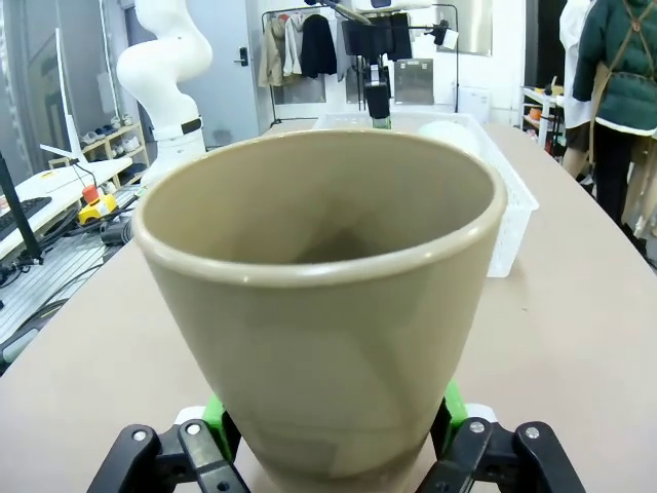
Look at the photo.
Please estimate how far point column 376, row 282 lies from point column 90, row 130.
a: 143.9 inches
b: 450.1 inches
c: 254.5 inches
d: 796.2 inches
a
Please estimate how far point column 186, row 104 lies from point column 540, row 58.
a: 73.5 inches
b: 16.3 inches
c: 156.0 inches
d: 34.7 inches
c
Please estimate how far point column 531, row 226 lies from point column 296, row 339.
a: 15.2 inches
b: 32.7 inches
a
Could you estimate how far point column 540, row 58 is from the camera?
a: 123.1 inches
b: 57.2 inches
a
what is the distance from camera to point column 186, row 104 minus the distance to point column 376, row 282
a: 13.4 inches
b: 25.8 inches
b
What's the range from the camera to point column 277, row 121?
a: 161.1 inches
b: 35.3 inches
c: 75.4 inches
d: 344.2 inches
a
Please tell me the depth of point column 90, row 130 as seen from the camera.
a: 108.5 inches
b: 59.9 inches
a
